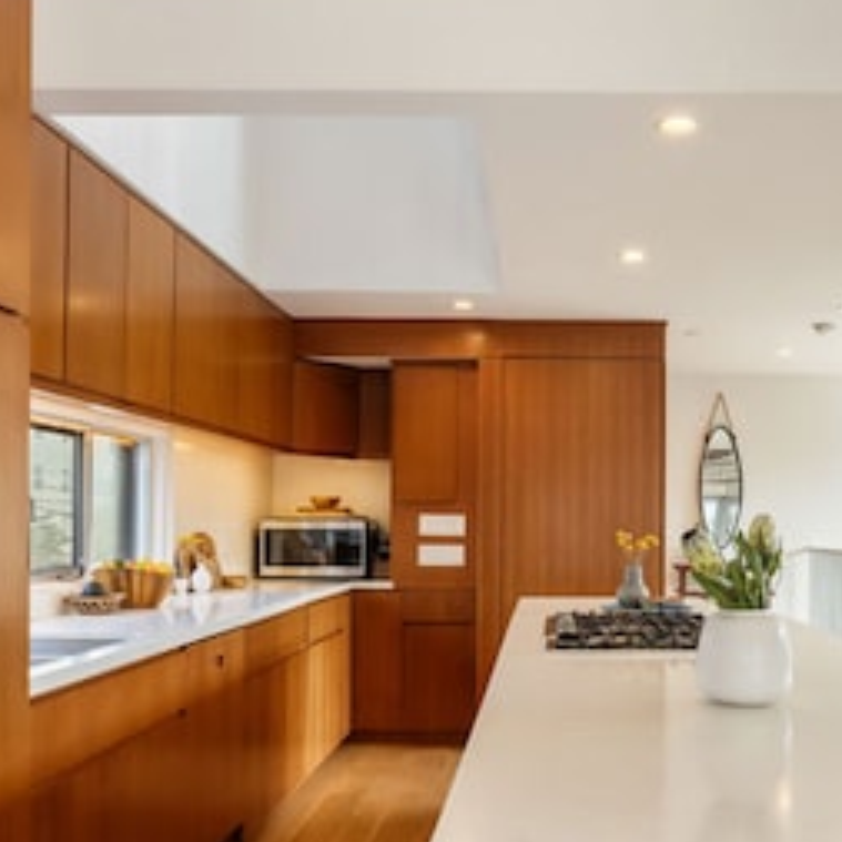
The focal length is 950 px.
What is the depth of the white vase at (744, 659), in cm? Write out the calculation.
Endpoints: (743, 610), (743, 707)
Actual size ≈ 17.5 cm
Size in the image = 707 − 610 = 97 px
Depth = focal length × actual size ÷ size in the image = 950 × 17.5 ÷ 97 = 171.4 cm
